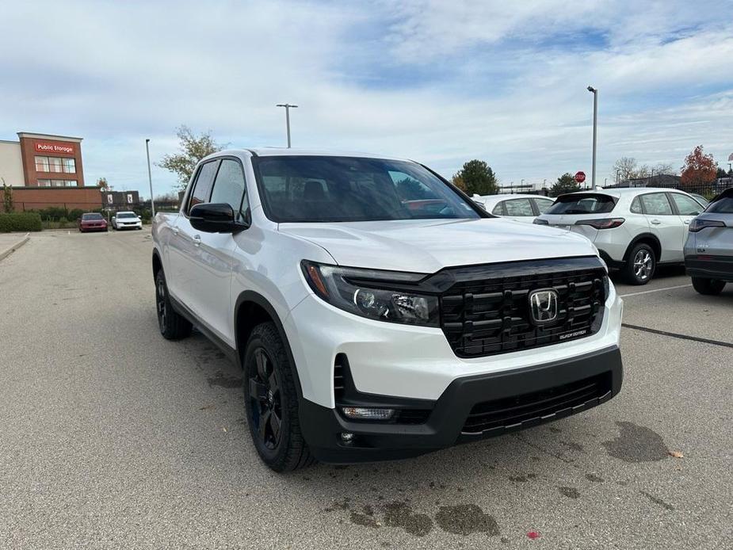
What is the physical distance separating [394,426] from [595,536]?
1004 millimetres

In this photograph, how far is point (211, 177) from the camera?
4.61 m

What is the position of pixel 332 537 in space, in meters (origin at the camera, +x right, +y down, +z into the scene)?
(-0.15, 1.17, 2.44)

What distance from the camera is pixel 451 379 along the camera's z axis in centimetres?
238

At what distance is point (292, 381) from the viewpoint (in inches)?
104

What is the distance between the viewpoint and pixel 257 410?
3184mm

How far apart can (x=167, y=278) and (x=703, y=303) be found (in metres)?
6.65

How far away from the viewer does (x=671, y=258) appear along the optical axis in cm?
918

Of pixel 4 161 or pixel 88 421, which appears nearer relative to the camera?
pixel 88 421

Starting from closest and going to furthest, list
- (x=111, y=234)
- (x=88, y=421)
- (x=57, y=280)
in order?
(x=88, y=421), (x=57, y=280), (x=111, y=234)

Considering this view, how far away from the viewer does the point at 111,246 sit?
2164 cm

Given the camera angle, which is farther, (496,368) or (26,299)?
(26,299)

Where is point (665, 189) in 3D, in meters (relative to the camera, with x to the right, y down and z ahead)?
(5.15, -1.48, 9.46)

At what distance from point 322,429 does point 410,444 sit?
392mm

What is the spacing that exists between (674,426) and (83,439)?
3753mm

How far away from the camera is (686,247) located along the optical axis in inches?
286

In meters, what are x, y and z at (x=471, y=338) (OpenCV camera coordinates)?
(0.48, 0.29, 2.50)

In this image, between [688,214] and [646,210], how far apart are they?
1067 mm

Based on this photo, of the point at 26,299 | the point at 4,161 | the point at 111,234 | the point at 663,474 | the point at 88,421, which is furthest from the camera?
the point at 4,161

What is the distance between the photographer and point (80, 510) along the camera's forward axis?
267 centimetres

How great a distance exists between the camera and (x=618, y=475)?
290cm

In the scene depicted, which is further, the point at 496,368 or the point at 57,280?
the point at 57,280

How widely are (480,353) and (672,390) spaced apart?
2426 mm
